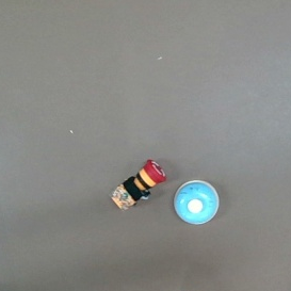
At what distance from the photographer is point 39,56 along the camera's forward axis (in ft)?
2.098

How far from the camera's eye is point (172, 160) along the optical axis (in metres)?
0.604

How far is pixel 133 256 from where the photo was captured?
24.23 inches

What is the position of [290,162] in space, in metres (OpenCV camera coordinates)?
(0.208, 0.024, 0.571)

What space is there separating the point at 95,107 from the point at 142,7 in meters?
0.156

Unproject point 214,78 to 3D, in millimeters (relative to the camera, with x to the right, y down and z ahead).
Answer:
(100, -96, 591)

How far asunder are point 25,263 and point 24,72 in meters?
0.284

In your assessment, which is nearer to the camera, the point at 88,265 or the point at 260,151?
the point at 260,151

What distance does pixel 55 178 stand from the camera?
0.637 meters

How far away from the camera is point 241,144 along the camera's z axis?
58.4 cm

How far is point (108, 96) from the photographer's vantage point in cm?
62.1

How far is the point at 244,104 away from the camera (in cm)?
58.3

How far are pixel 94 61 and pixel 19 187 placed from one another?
0.710 feet

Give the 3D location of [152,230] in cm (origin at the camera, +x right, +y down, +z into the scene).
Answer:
(1.2, 12.6, 61.0)

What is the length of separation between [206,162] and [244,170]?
0.186ft

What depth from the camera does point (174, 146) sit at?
60.3 cm

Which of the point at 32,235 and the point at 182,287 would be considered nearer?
the point at 182,287

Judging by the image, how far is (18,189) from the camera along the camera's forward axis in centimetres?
64.7

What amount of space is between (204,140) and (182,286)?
8.66 inches

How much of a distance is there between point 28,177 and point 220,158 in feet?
0.937
